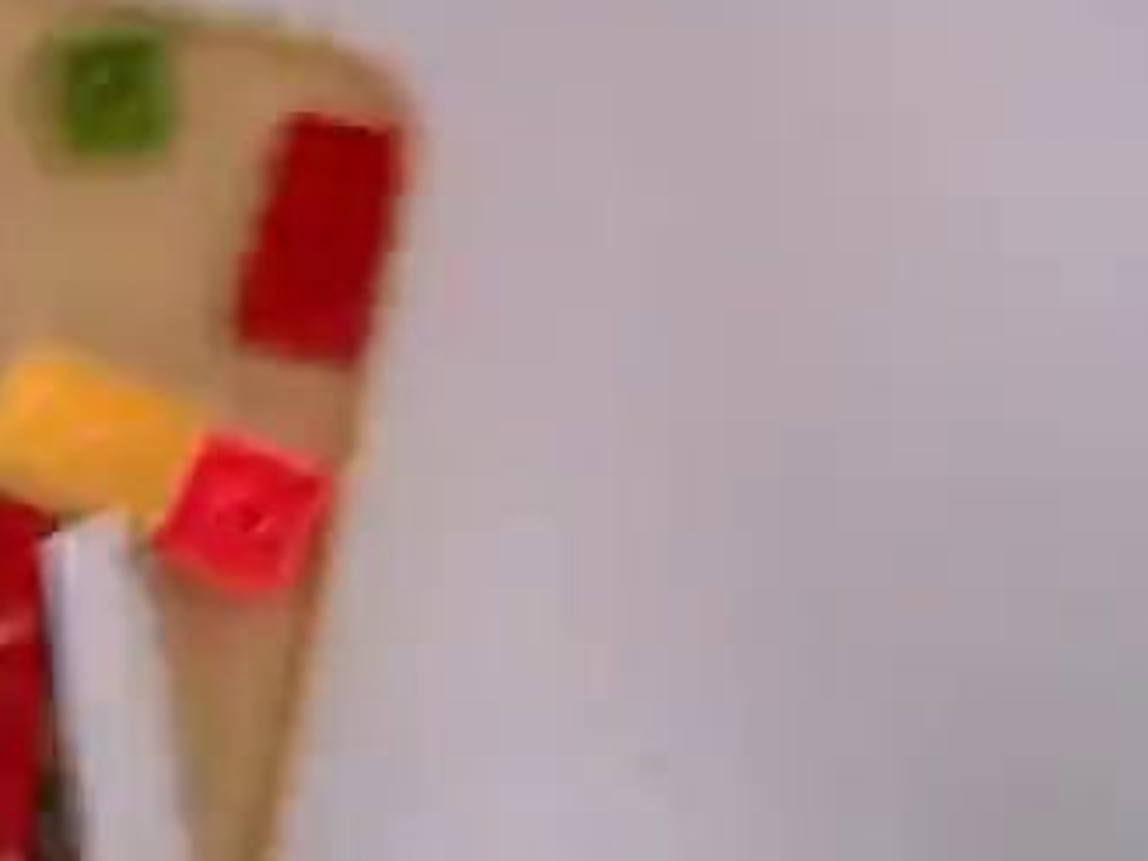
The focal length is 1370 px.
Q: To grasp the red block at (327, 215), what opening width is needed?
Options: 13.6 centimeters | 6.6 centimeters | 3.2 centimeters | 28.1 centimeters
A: 3.2 centimeters
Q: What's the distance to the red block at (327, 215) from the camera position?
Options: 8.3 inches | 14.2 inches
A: 14.2 inches
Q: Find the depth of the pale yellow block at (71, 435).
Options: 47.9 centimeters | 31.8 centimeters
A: 31.8 centimeters
